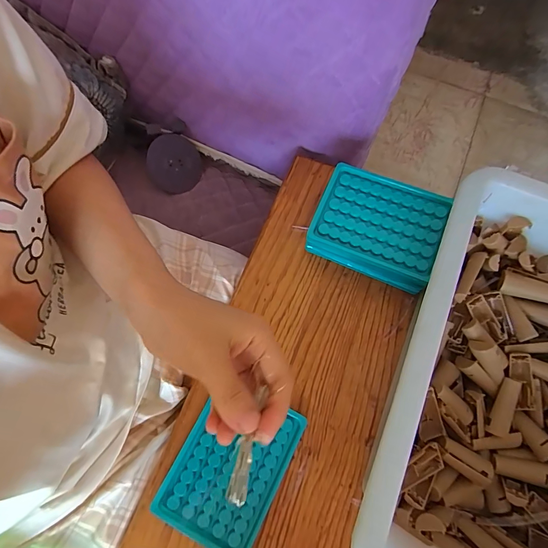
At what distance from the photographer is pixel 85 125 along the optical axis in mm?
289

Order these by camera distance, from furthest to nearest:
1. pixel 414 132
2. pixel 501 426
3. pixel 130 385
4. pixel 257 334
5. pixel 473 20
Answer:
pixel 473 20 → pixel 414 132 → pixel 130 385 → pixel 501 426 → pixel 257 334

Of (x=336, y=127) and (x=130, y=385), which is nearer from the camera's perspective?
(x=130, y=385)

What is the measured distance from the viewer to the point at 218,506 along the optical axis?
313mm

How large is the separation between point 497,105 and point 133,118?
3.589 feet

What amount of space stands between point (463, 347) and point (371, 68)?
27.6 centimetres

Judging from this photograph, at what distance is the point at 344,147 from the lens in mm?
424

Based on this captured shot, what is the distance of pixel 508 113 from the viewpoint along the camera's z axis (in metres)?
1.06

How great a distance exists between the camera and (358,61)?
33.4 cm

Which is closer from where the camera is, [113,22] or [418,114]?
[113,22]

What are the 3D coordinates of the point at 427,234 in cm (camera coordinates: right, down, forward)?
(15.3, -3.9, 34.6)

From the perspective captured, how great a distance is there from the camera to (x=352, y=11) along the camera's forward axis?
304 mm

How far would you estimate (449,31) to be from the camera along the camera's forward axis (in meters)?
1.18

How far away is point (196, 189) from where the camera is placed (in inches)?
20.51

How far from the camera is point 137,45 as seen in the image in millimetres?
423

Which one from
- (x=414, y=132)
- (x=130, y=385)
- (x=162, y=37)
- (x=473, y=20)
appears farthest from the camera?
(x=473, y=20)

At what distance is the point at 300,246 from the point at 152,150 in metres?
0.27

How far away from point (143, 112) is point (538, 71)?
122.4 cm

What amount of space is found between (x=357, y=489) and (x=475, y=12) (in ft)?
4.82

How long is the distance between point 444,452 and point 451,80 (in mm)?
1223

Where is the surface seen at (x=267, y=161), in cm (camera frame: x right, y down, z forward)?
(-1.0, -16.1, 49.7)

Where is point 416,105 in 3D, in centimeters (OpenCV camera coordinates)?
(45.1, -53.4, 109.9)

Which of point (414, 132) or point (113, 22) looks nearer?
point (113, 22)
